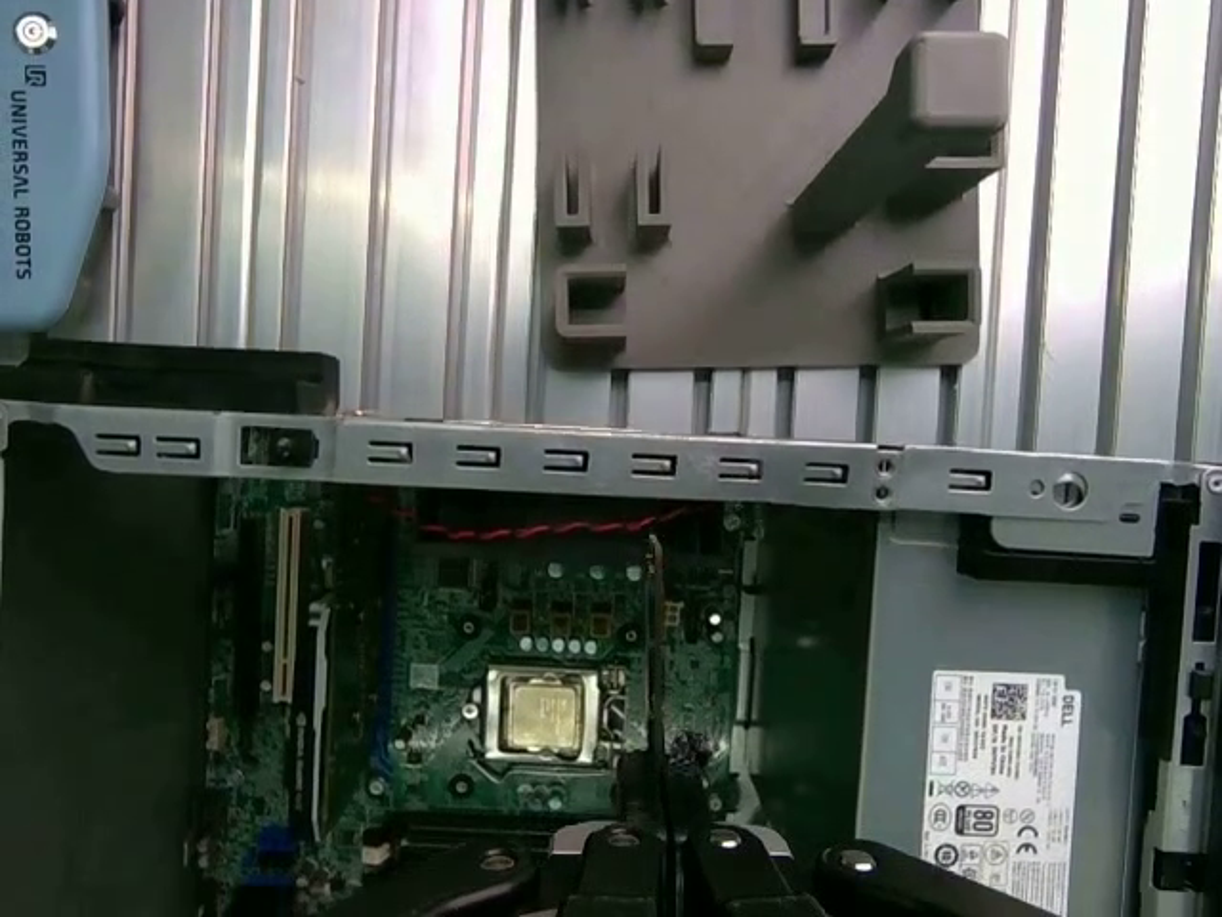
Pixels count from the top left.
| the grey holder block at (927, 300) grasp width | 1.7 inches |
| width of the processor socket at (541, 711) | 2.0 inches |
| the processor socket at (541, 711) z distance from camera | 13.6 inches |
